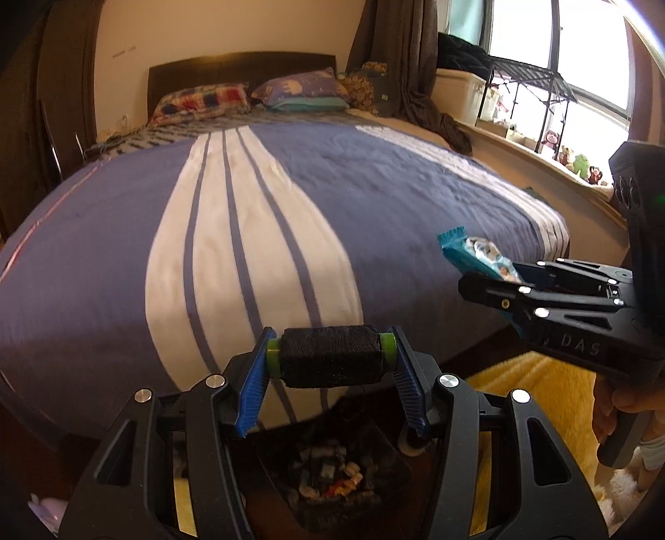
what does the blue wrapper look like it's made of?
shiny plastic or foil

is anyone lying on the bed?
no, it's empty

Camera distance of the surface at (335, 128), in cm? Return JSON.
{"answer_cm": 90.4}

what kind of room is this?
It looks like a bedroom with a window letting in daylight.

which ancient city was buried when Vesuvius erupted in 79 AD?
Pompeii was buried, along with nearby towns such as Herculaneum.

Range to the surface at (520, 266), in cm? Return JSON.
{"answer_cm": 15.2}

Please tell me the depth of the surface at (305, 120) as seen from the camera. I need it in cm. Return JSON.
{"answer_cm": 109.0}

